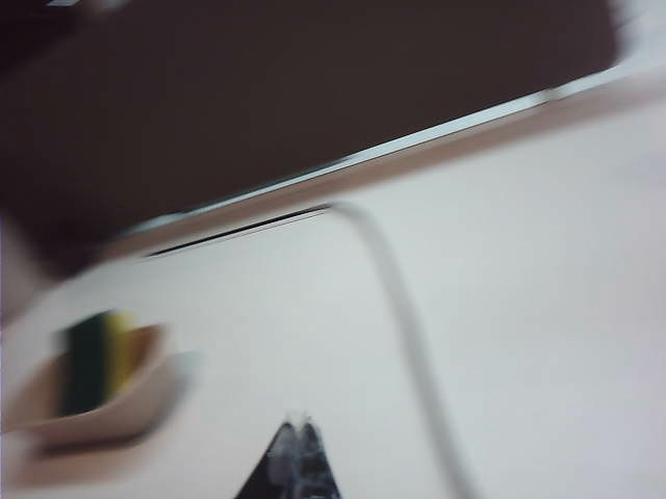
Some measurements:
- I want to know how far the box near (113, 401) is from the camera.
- 37.5 cm
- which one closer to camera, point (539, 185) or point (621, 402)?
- point (621, 402)
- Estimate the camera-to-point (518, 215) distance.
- 42.7 cm
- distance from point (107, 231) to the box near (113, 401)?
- 74.4 cm
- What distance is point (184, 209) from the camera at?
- 91.8 cm
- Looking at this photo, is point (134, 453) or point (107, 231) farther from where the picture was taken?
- point (107, 231)
